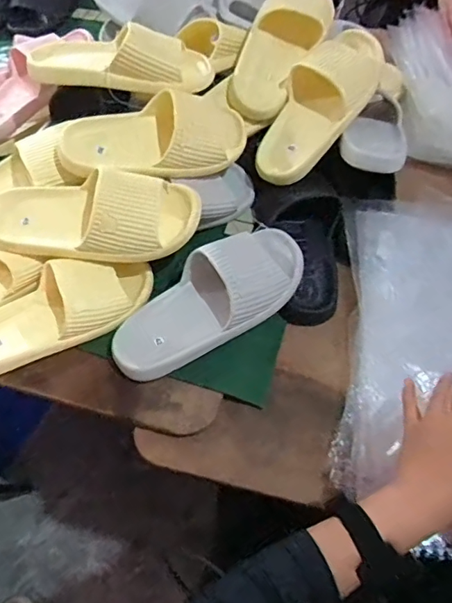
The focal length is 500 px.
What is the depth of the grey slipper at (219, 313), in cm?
62.8
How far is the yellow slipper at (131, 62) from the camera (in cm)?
67.3
